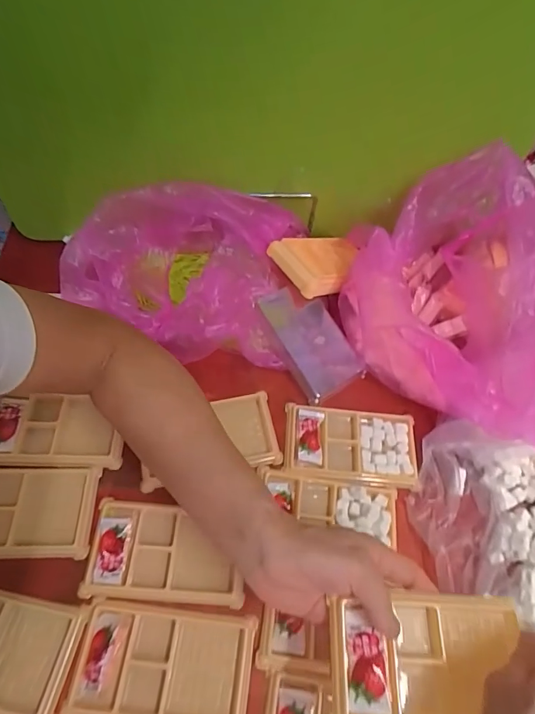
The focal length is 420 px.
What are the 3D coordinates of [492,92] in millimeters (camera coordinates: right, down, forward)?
(191, -224, 359)

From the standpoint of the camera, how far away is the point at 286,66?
0.298 metres

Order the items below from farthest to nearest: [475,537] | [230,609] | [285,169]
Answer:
[285,169] → [475,537] → [230,609]

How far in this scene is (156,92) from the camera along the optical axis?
1.269 feet

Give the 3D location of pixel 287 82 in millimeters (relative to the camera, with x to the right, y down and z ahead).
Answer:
(15, -207, 319)

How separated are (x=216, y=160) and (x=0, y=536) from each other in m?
0.422

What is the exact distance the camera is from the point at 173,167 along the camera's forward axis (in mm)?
482

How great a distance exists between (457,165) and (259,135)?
22.4 cm

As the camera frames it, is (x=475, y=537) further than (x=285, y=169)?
No

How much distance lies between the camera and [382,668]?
10.82 inches

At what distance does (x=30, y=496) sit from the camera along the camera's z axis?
0.387 meters

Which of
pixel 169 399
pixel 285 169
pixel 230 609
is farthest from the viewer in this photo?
pixel 285 169

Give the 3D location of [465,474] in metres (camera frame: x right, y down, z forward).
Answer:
(0.200, 0.119, 0.429)

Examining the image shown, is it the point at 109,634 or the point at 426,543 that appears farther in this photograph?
the point at 426,543

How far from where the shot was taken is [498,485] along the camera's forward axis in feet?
1.391

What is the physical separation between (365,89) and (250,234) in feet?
0.665

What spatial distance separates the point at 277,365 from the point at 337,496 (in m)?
0.154

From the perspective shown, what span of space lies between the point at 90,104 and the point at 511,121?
1.371 feet

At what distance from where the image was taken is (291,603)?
0.296 m

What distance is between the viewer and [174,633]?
0.346 m

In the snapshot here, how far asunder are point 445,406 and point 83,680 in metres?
0.404

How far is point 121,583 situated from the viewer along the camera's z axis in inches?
14.05

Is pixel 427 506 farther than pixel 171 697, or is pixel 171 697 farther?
pixel 427 506
